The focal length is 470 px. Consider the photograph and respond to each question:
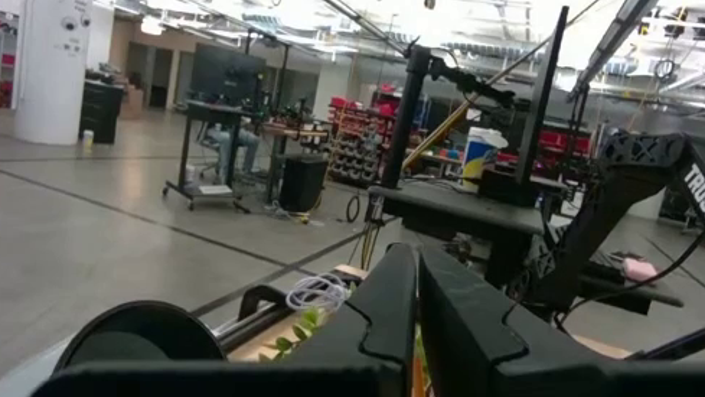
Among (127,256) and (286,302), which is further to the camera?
(127,256)

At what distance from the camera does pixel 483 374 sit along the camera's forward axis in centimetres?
6.1

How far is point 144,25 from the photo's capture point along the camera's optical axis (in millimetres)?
5114

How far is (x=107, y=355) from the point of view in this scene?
272mm

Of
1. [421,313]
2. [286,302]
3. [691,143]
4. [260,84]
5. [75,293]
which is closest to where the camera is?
[421,313]

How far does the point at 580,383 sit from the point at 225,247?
10.134ft

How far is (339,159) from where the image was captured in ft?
15.985

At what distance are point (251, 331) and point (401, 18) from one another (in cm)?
474.3

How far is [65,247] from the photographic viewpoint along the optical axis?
2.662m

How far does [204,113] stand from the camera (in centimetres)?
375.7

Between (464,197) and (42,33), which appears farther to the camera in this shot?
(42,33)

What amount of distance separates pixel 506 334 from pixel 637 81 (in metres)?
5.371

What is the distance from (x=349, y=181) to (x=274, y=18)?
195.8cm

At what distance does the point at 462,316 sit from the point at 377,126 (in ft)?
15.340

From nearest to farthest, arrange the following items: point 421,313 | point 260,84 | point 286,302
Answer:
point 421,313, point 286,302, point 260,84

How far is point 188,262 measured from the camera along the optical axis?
2.715 metres

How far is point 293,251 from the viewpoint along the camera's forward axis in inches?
121.31

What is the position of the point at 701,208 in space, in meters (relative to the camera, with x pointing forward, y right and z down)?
(0.405, 0.317, 0.009)

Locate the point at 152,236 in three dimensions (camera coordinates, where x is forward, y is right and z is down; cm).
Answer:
(302.1, -126.5, 23.6)

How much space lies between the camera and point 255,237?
3.259 meters

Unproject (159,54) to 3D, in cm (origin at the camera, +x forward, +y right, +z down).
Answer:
(532.5, -218.1, -163.5)

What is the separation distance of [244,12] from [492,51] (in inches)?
105.83

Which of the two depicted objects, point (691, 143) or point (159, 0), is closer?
point (691, 143)
